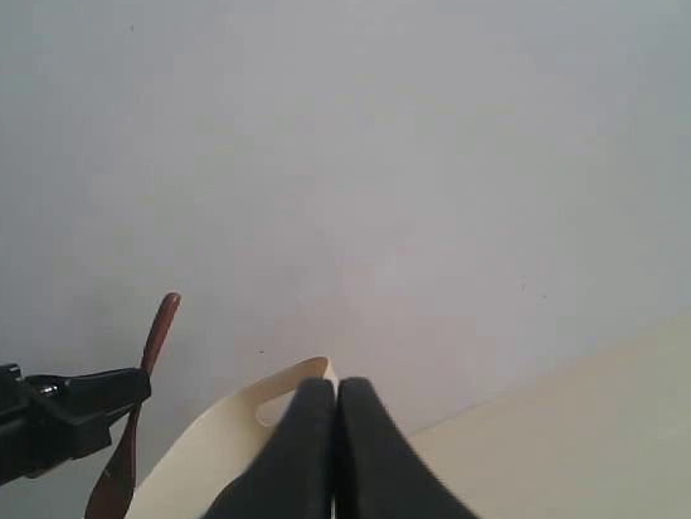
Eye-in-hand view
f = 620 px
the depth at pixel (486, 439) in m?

About 0.618 metres

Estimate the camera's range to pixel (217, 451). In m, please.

About 0.654 metres

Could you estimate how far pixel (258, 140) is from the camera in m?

About 0.624 metres

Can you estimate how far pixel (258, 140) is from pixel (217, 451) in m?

About 0.327 metres

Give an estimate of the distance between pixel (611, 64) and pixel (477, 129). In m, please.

About 0.130 metres

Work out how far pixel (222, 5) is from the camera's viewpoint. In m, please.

About 0.592 metres

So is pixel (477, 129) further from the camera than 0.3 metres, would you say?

Yes

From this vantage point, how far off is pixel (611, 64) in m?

About 0.579 metres

